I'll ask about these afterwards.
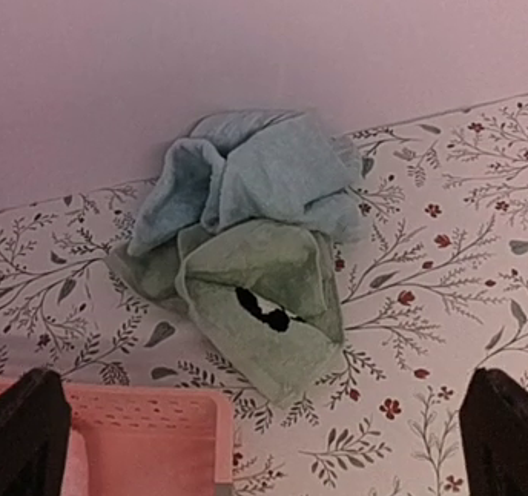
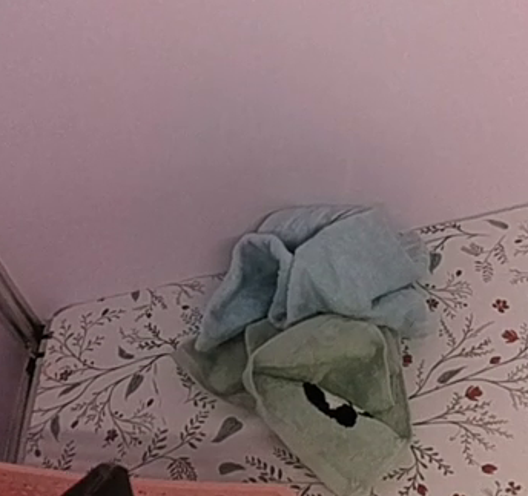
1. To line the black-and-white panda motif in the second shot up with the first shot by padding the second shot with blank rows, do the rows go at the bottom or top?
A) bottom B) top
A
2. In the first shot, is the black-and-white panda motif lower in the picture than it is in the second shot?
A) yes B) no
B
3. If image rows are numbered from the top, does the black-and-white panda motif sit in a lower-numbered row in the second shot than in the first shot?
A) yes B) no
B
